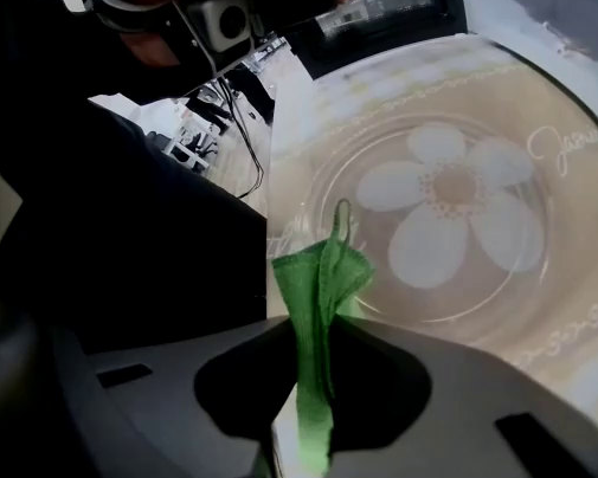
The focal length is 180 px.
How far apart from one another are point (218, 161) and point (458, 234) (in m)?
2.791

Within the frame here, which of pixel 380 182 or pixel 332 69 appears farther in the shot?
pixel 332 69

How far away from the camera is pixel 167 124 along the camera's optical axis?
8.289ft

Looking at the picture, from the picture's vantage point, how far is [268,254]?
23.0 centimetres

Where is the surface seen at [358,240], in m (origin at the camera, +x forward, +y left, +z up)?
(0.165, -0.056, -0.002)

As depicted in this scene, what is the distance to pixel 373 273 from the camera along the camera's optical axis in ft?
0.483

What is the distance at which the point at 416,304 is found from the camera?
12.0 cm

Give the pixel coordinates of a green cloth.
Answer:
(319,282)

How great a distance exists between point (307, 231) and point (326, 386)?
15.1 cm

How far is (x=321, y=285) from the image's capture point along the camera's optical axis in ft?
0.321

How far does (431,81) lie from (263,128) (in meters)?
2.184

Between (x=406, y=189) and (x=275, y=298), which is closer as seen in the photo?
(x=406, y=189)

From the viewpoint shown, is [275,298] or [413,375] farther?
[275,298]

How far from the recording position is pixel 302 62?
27.1cm

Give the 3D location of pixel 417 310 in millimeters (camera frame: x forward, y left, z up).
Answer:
(118, -91, -57)

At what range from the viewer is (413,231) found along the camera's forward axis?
0.450ft

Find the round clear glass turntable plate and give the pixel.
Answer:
[506, 237]

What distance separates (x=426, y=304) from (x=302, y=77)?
0.560 metres

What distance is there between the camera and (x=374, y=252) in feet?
0.500
